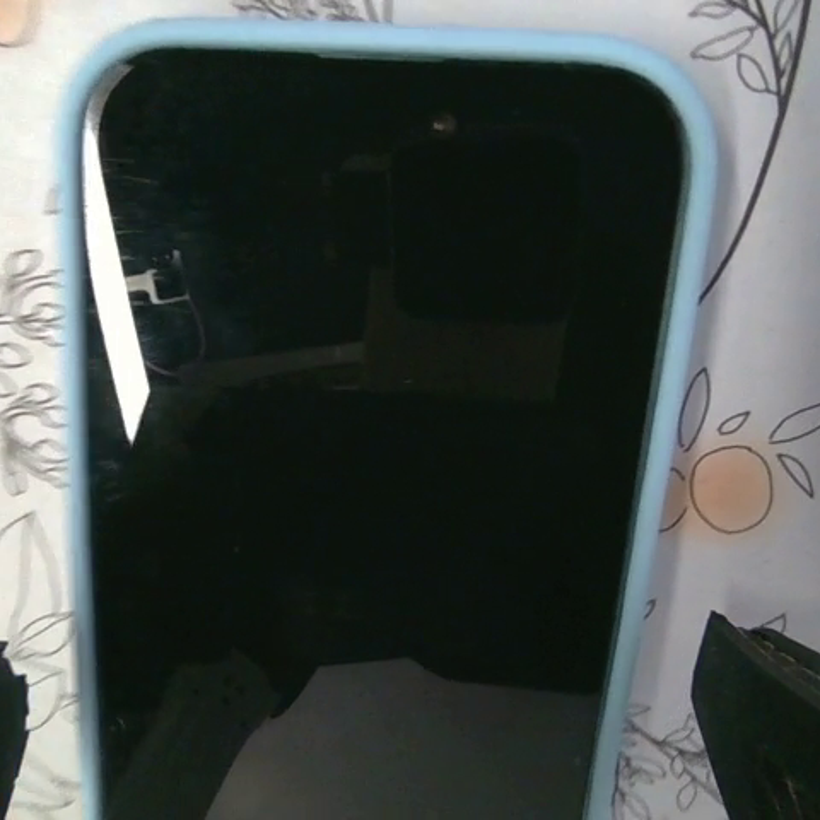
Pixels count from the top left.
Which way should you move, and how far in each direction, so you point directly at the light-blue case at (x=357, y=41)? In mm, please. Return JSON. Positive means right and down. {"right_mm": -3, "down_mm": -75}
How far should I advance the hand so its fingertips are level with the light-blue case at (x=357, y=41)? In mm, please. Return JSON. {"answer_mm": 29}
